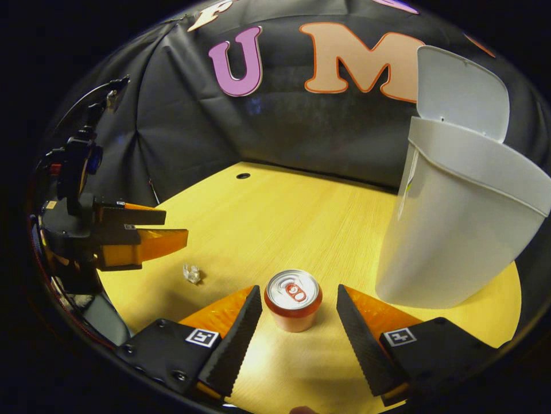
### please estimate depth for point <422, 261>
about 15.5 cm

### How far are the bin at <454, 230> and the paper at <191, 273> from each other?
about 40.3 cm

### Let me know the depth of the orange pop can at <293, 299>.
about 15.9 cm

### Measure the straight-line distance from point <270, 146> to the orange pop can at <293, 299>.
about 55.8 cm

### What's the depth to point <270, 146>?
about 60.1 cm

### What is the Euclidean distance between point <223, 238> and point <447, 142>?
about 42.5 cm

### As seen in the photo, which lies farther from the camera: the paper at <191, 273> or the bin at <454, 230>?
the paper

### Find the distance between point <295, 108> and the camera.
about 46.7 cm

